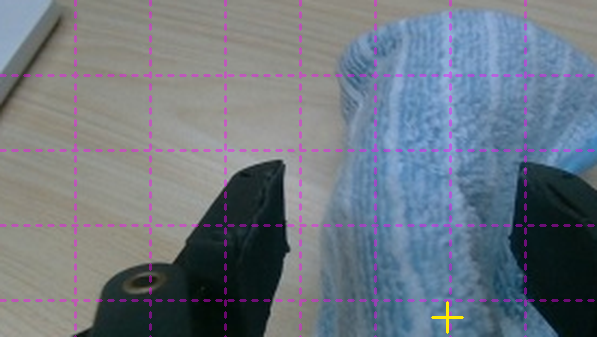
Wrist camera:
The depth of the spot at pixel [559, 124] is 122 mm.
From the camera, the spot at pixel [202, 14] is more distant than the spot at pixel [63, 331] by 95 mm.
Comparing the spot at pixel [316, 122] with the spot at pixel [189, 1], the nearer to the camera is the spot at pixel [316, 122].
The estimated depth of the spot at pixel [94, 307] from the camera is 165 mm.
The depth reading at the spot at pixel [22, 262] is 180 mm.
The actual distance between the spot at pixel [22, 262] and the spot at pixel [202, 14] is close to 146 mm.
